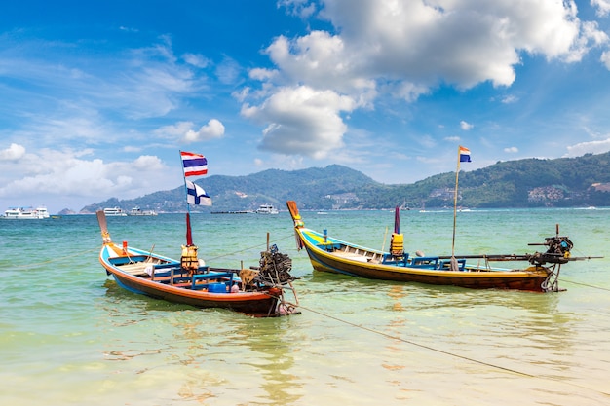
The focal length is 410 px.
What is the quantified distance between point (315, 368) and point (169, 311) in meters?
7.52

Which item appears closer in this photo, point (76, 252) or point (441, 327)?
point (441, 327)

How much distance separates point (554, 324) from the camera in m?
12.3

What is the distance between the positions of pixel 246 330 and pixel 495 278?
1159cm

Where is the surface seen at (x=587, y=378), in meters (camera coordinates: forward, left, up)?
(8.02, -5.49, -3.42)

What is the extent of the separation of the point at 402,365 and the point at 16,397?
7.53 m

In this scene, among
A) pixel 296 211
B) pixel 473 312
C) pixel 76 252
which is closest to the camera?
pixel 473 312

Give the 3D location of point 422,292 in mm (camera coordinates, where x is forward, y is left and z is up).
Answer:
(17781, -5072, -3873)

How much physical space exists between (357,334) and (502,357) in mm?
3735

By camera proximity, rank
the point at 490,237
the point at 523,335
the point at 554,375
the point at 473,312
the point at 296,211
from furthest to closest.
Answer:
1. the point at 490,237
2. the point at 296,211
3. the point at 473,312
4. the point at 523,335
5. the point at 554,375

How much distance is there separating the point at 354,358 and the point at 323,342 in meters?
1.48

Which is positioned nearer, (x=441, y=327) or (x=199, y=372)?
(x=199, y=372)

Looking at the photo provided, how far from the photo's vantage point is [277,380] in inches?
318

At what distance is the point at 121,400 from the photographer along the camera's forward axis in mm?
7277

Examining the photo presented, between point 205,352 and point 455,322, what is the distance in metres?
7.57

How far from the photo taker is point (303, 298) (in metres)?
17.3

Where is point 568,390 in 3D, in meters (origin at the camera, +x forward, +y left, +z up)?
(7.37, -4.72, -3.37)

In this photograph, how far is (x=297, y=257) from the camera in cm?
3434

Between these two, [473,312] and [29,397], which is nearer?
[29,397]

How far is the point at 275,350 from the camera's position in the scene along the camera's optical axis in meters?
10.0

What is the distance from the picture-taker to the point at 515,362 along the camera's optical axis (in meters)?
8.90

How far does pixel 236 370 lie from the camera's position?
862cm

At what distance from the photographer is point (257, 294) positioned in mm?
12859
